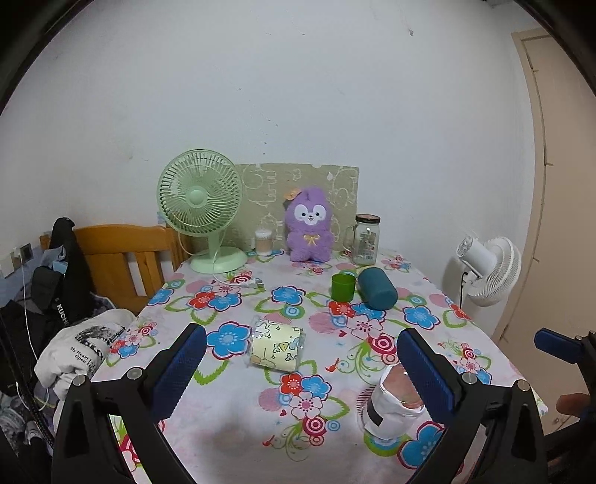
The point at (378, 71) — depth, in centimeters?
54.9cm
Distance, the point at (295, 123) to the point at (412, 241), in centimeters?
58.7cm
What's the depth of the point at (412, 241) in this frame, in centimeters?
78.7cm
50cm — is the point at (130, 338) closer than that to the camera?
Yes
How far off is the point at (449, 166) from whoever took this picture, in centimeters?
68.9cm
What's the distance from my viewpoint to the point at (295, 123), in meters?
0.615m
